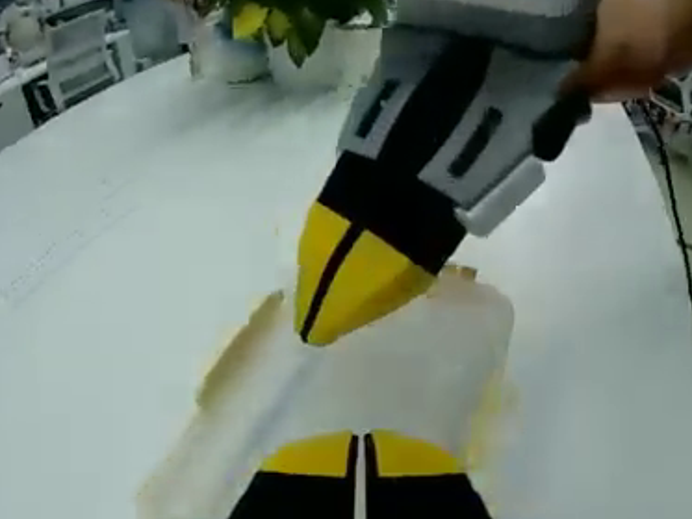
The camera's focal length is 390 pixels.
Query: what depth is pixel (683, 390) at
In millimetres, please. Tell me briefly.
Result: 192 millimetres from the camera.
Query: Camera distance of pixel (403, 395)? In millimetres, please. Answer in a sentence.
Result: The depth is 220 millimetres.
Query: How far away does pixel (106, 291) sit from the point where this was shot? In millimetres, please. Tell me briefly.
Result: 290 millimetres from the camera.
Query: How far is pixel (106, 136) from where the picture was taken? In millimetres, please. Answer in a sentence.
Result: That's 556 millimetres.
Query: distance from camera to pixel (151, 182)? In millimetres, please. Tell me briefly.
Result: Close to 418 millimetres.
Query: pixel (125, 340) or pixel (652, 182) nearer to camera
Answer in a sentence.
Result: The closer one is pixel (125, 340).
